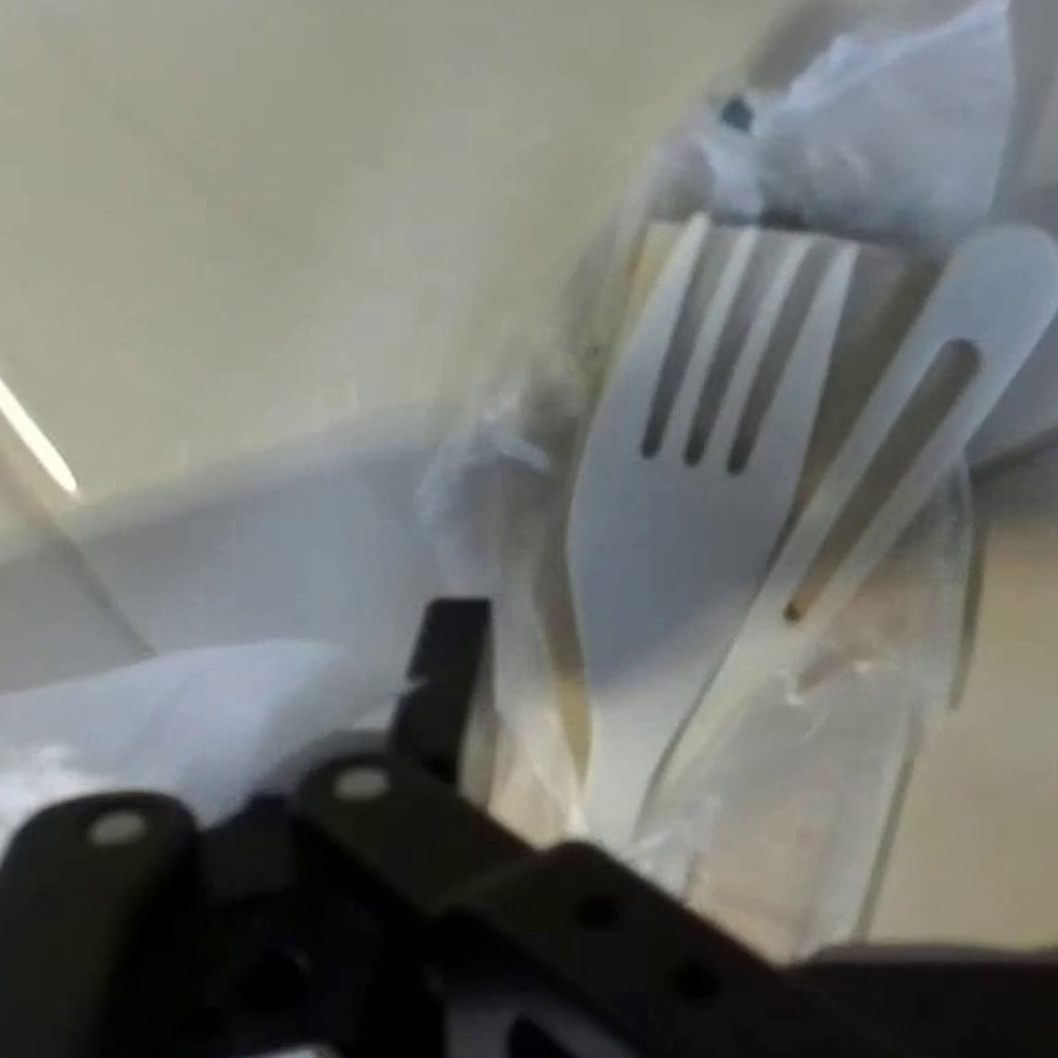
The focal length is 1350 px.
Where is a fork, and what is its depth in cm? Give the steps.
Position in the image: (684, 498)
Endpoints: (573, 501), (768, 554)
Apparent size = √((768 - 573)² + (554 - 501)²) = 202 px
Physical size ≈ 2.6 cm
Distance from the camera = focal length × physical size / apparent size = 1350 × 2.6 / 202 = 17.4 cm
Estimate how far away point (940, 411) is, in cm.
16.4
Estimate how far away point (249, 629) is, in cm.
17.9
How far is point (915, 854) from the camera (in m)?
0.186
